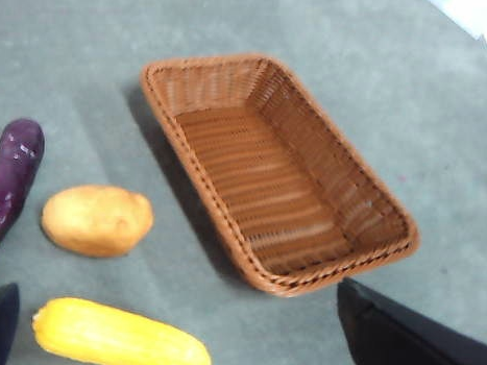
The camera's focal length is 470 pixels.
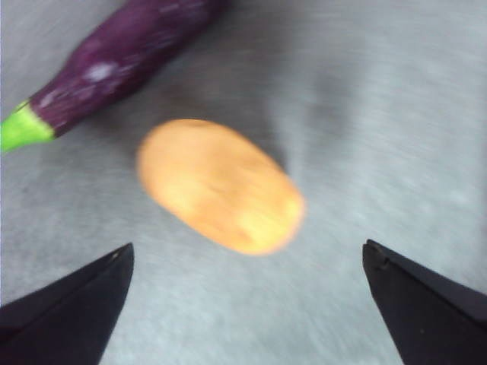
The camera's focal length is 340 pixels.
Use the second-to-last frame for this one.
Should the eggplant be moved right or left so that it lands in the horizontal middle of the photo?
Right

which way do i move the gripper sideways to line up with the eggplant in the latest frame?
Left

